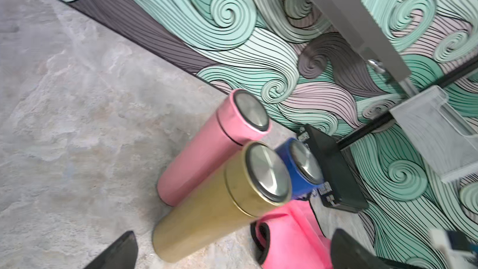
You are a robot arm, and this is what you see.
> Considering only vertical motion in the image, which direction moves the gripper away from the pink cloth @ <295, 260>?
up
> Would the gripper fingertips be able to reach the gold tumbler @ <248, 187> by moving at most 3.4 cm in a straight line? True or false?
false
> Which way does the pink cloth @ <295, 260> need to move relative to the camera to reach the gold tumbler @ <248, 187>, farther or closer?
closer
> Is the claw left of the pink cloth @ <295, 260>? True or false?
true
